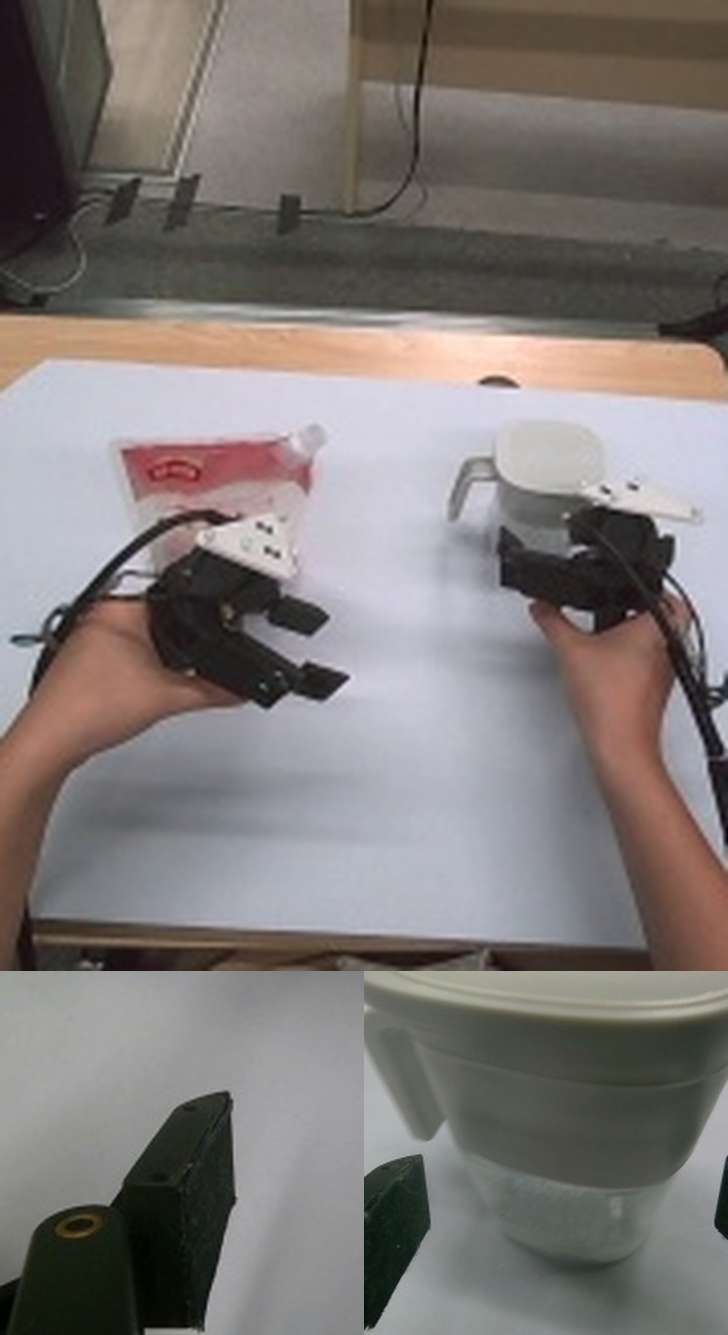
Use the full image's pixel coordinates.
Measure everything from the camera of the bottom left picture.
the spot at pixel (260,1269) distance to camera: 7 in
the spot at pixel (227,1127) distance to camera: 4 in
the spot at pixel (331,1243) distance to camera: 7 in
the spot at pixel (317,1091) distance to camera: 8 in
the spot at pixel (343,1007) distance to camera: 9 in
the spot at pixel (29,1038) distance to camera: 8 in
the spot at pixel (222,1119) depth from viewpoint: 4 in
